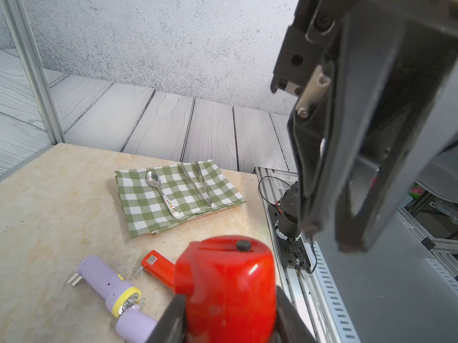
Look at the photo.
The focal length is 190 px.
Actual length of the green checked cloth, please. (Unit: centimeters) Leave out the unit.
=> 31.1
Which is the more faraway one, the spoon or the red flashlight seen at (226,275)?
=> spoon
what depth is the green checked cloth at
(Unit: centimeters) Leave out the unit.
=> 47.2
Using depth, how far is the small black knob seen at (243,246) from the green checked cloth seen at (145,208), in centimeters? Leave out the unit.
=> 44.5
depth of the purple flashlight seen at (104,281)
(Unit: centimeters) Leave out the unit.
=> 31.4
